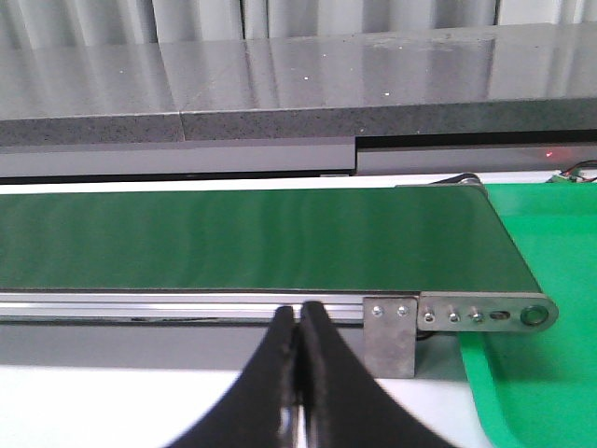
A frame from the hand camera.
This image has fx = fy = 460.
Input: quick q: the metal bracket under 0.6 m from the cam?
Output: Yep
